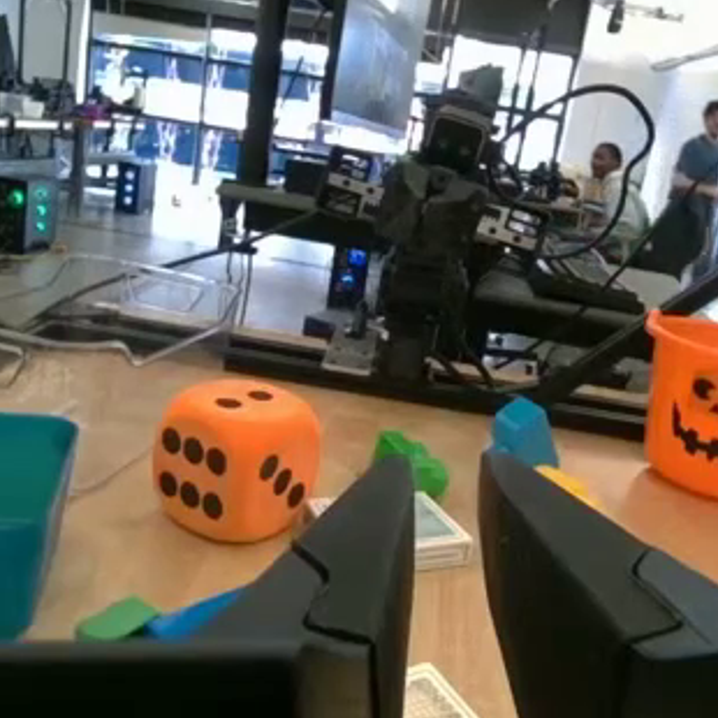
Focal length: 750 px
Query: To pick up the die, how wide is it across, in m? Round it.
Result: 0.10 m.
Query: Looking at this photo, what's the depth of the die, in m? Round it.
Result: 0.44 m.
